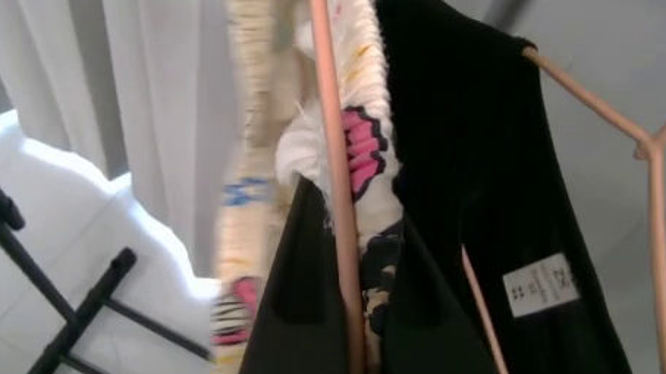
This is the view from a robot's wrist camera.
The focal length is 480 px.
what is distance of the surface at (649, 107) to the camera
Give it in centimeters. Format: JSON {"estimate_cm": 45}
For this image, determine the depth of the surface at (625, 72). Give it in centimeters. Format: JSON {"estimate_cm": 44}
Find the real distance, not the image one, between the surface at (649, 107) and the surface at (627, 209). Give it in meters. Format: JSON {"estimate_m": 0.13}
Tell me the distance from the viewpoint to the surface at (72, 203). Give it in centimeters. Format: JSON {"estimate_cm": 115}
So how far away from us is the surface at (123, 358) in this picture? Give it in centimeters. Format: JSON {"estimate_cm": 100}
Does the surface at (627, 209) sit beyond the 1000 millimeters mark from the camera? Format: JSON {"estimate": false}
